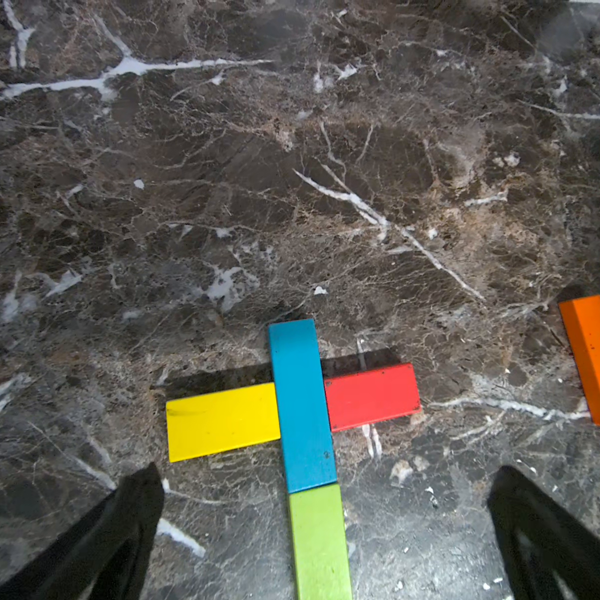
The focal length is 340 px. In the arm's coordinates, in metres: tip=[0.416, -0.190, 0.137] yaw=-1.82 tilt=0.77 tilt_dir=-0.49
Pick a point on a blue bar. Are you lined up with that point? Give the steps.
Blue bar: at (306, 447)
Where the gripper would land if lowered straight down: (279, 436)
Error right in the image ~ 0.016 m
Error up in the image ~ -0.005 m
Image right, in the arm's axes = (cos(yaw), sin(yaw)) = (cos(-1.82), sin(-1.82)) = (-0.247, -0.969)
Image up, in the arm's axes = (-sin(yaw), cos(yaw)) = (0.969, -0.247)
Move = error right * image right + error up * image up = 0.016 * (-0.247, -0.969) + (-0.005) * (0.969, -0.247) = (-0.009, -0.014) m
Goal = tip + move = (0.416, -0.190) + (-0.009, -0.014) = (0.407, -0.204) m
Length of the move = sqrt((-0.009)**2 + (-0.014)**2) = 0.017 m
Lined up (within 0.02 m)? 0.017 < 0.02, so yes
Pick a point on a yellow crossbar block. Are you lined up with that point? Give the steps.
Yellow crossbar block: at (229, 420)
Where the gripper would land if lowered straight down: (279, 436)
Error right in the image ~ -0.028 m
Error up in the image ~ 0.009 m
Image right, in the arm's axes = (cos(yaw), sin(yaw)) = (cos(-1.82), sin(-1.82)) = (-0.247, -0.969)
Image up, in the arm's axes = (-sin(yaw), cos(yaw)) = (0.969, -0.247)
Move = error right * image right + error up * image up = -0.028 * (-0.247, -0.969) + 0.009 * (0.969, -0.247) = (0.016, 0.025) m
Goal = tip + move = (0.416, -0.190) + (0.016, 0.025) = (0.432, -0.165) m
Length of the move = sqrt(0.016**2 + 0.025**2) = 0.030 m
Lined up (within 0.02 m)? 0.030 >= 0.02, so no
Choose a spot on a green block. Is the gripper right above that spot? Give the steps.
Green block: at (323, 576)
Where the gripper would land if lowered straight down: (279, 436)
Error right in the image ~ 0.026 m
Error up in the image ~ -0.068 m
Image right, in the arm's axes = (cos(yaw), sin(yaw)) = (cos(-1.82), sin(-1.82)) = (-0.247, -0.969)
Image up, in the arm's axes = (-sin(yaw), cos(yaw)) = (0.969, -0.247)
Move = error right * image right + error up * image up = 0.026 * (-0.247, -0.969) + (-0.068) * (0.969, -0.247) = (-0.072, -0.008) m
Goal = tip + move = (0.416, -0.190) + (-0.072, -0.008) = (0.344, -0.198) m
Length of the move = sqrt((-0.072)**2 + (-0.008)**2) = 0.072 m
Lined up (within 0.02 m)? 0.072 >= 0.02, so no
